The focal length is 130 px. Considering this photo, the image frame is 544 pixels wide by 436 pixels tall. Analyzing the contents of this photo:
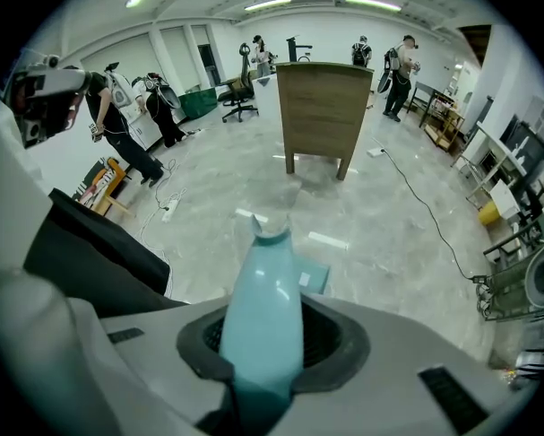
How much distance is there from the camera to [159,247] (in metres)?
0.895

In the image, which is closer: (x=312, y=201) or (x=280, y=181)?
(x=312, y=201)

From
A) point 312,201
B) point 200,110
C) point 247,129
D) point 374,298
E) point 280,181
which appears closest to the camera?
point 374,298

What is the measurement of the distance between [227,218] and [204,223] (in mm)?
181

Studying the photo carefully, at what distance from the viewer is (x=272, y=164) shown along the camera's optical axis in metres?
1.162

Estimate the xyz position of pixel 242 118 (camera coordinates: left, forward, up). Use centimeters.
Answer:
(48.9, 194.2, 162.5)

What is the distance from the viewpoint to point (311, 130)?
2.365ft

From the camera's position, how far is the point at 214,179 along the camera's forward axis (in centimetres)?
117.9

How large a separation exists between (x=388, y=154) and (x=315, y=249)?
52.32 inches

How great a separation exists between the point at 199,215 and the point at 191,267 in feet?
1.314

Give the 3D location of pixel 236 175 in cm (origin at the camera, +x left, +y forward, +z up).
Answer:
(31.7, 115.8, 37.7)

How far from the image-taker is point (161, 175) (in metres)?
1.458

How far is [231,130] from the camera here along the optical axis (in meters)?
1.735

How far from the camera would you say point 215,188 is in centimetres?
111.4

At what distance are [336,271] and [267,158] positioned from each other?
1094mm

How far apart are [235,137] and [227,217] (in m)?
1.220

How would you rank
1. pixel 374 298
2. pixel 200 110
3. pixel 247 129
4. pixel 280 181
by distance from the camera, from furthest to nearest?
1. pixel 200 110
2. pixel 247 129
3. pixel 280 181
4. pixel 374 298

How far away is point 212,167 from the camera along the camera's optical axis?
1.295 metres

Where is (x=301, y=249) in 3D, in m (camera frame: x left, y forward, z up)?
(-0.166, 0.738, -0.179)

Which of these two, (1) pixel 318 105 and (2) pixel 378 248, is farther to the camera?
(2) pixel 378 248

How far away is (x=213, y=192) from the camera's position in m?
1.094

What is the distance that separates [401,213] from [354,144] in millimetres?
594

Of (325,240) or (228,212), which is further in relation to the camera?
(228,212)
